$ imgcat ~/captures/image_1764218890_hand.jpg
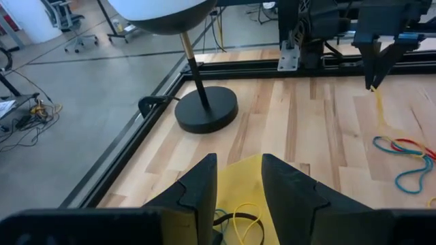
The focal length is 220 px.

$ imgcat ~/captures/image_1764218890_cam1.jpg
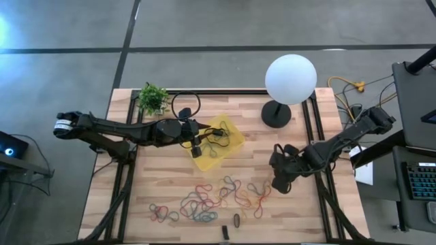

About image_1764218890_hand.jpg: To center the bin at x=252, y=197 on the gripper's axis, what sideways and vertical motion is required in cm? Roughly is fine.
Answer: right: 4, down: 17
